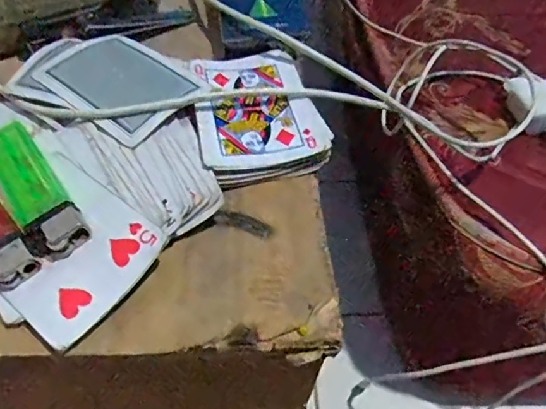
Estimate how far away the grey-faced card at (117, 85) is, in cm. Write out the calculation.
Endpoints: (33, 74), (207, 88)
Physical size ≈ 9.8 cm
Size in pixels = sqrt((207 - 33)^2 + (88 - 74)^2) = 175 px
Focal length ≈ 500 px
Distance = focal length * physical size / size in pixels = 500 * 9.8 / 175 = 28.0 cm
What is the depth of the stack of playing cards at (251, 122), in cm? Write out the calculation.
Endpoints: (201, 155), (333, 134)
Physical size ≈ 7.3 cm
Size in pixels = sqrt((333 - 201)^2 + (155 - 134)^2) = 134 px
Distance = focal length * physical size / size in pixels = 500 * 7.3 / 134 = 27.2 cm
